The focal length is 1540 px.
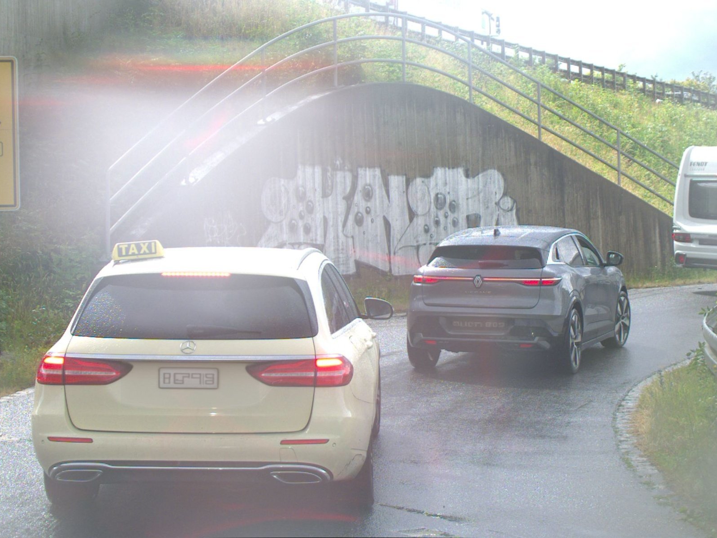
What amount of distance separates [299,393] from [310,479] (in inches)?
16.8

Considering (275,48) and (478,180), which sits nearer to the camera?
(275,48)

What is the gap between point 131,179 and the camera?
73.8 ft

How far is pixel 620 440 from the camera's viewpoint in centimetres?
1154

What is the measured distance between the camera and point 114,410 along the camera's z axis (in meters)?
7.57

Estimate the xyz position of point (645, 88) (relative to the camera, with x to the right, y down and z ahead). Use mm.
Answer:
(10934, -6837, 58528)

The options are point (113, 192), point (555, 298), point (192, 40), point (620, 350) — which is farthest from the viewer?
point (192, 40)

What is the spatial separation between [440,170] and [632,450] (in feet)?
54.4

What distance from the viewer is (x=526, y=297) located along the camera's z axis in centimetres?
1549

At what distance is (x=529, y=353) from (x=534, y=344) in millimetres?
122

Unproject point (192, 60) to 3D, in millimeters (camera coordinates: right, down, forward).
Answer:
(-2816, -3521, 26074)

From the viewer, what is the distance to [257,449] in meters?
7.56

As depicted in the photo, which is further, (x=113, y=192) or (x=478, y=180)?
(x=478, y=180)

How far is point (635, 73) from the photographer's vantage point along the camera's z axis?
2487 inches

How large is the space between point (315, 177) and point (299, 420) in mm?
17464

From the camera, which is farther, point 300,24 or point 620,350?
point 300,24

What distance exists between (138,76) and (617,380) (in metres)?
12.3

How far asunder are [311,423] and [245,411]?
335 millimetres

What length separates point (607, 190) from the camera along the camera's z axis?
30.2m

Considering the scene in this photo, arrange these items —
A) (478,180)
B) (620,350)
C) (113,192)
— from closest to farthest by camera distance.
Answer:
(620,350)
(113,192)
(478,180)

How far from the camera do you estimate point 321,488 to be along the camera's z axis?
7.55m

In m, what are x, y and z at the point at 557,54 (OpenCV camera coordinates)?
(7.16, -7.64, 55.24)

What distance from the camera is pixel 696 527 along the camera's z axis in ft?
26.9
